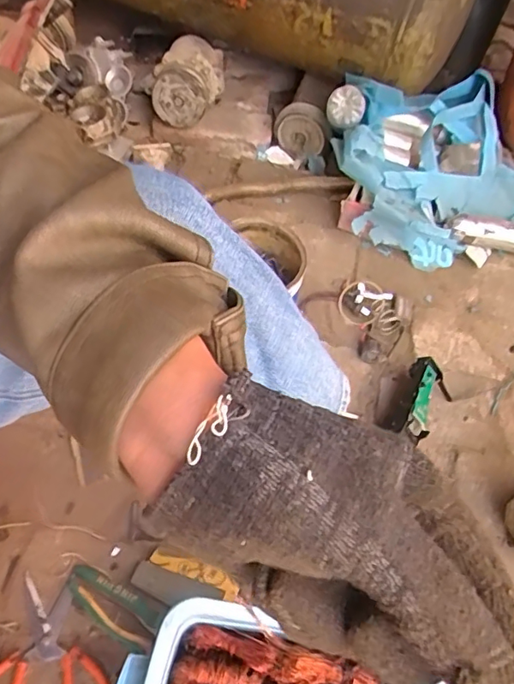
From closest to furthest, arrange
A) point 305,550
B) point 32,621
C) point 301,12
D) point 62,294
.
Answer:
point 305,550 < point 62,294 < point 32,621 < point 301,12

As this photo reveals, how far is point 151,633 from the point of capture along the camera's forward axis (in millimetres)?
599

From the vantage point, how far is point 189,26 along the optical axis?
1038mm

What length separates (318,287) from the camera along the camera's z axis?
36.50 inches

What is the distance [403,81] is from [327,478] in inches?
36.54

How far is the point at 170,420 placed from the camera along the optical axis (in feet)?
0.564

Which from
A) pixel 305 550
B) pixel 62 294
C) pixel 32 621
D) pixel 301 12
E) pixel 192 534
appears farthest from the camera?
pixel 301 12

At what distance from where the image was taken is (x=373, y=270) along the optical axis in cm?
91.2

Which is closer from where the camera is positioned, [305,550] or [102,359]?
[305,550]

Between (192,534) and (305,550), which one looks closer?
(305,550)

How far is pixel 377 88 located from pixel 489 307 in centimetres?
41.2

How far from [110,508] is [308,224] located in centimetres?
58.9

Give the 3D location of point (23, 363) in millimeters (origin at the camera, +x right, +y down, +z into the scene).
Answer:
(-103, 10, 230)

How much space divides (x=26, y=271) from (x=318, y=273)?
2.527ft

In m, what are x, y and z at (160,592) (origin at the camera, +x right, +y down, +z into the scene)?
(-0.117, 0.304, 0.625)

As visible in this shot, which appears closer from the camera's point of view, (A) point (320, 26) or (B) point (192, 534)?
(B) point (192, 534)

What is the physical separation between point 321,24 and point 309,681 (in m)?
0.924

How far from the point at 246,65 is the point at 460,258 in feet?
2.007

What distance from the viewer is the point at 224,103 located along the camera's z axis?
42.60 inches

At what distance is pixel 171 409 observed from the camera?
0.173 meters

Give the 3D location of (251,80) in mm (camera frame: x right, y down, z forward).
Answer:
(-13, -561, 1163)

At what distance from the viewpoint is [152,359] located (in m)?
0.179

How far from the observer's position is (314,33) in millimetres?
893
